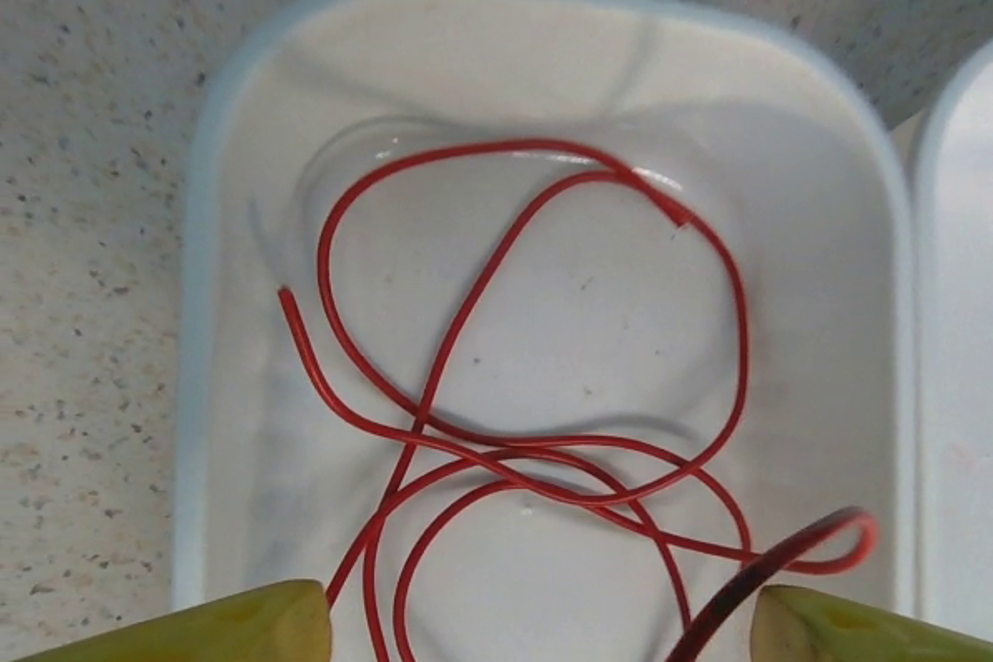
the white tray at (x=543, y=611) ahead of fingertips along the tool axis - 3.1 in
